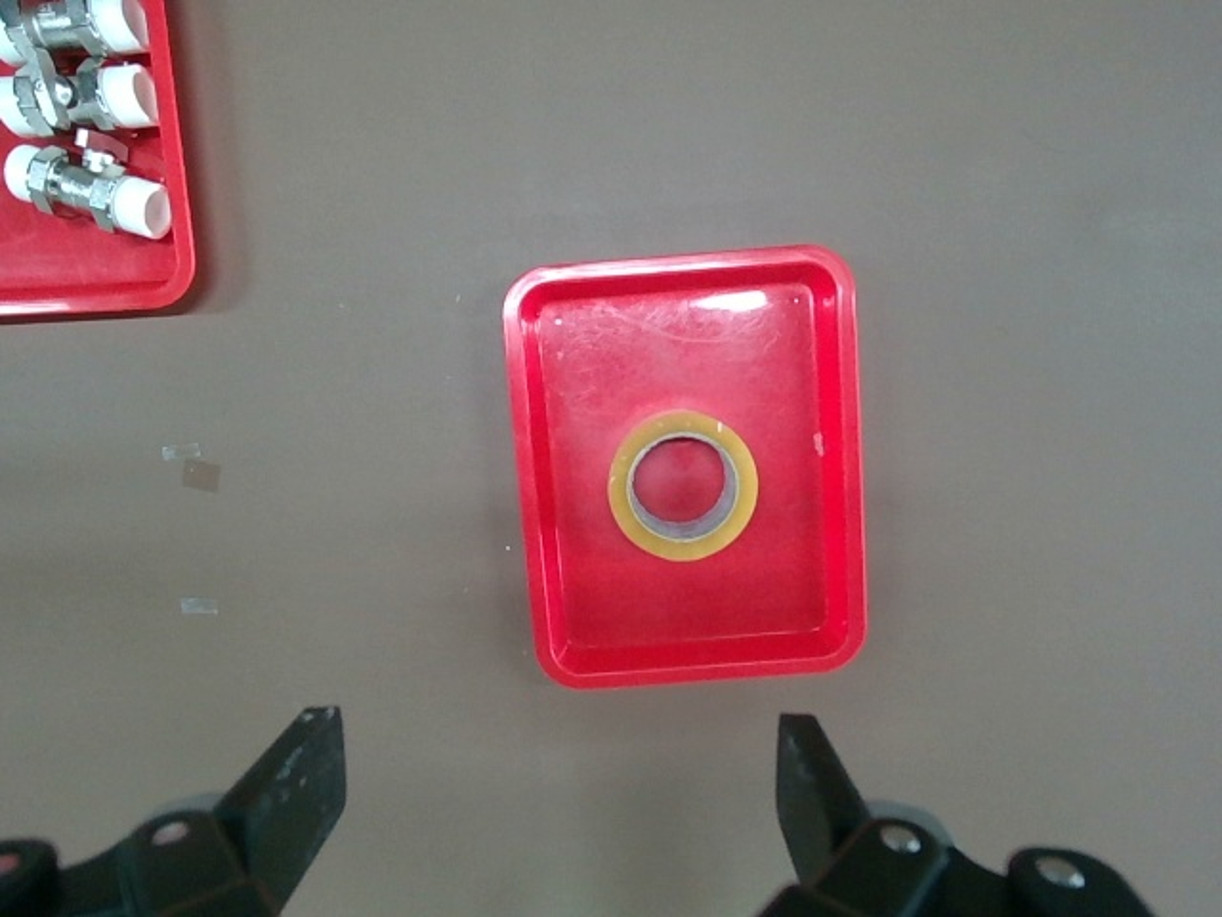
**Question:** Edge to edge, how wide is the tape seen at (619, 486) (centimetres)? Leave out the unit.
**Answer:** 11.2

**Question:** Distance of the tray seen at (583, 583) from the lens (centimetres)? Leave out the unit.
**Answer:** 61.6

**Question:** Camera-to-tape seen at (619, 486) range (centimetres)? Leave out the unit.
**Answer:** 55.9

